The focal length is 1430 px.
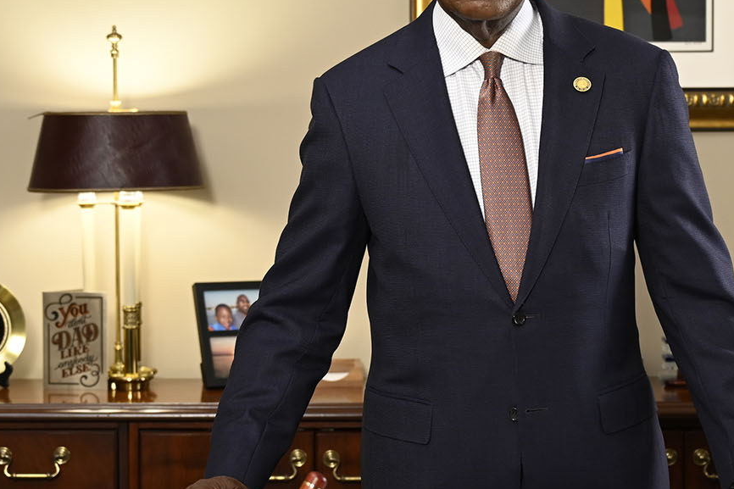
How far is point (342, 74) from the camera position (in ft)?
7.41

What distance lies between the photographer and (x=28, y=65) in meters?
3.67

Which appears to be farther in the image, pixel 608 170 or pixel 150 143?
pixel 150 143

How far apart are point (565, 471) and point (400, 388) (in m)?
0.28

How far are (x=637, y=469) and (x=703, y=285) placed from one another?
307mm

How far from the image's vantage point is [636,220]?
7.22ft

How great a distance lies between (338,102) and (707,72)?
5.53 feet

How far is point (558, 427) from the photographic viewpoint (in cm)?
212

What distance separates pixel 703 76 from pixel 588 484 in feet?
5.87

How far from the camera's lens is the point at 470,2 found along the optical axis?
206cm

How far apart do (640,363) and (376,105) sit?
22.8 inches

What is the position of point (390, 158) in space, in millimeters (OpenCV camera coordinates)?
(36, -131, 2187)

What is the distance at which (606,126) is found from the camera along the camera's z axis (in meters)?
2.16

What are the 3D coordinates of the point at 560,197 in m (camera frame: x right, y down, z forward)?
(0.29, -0.07, 2.12)

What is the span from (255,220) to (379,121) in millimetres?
1518

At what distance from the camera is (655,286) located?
215 centimetres

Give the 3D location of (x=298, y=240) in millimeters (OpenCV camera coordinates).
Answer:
(-105, -6, 2204)

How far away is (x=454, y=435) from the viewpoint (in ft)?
7.04

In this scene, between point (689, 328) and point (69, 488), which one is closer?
point (689, 328)

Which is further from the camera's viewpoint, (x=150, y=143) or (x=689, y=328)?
(x=150, y=143)

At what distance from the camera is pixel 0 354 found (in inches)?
136
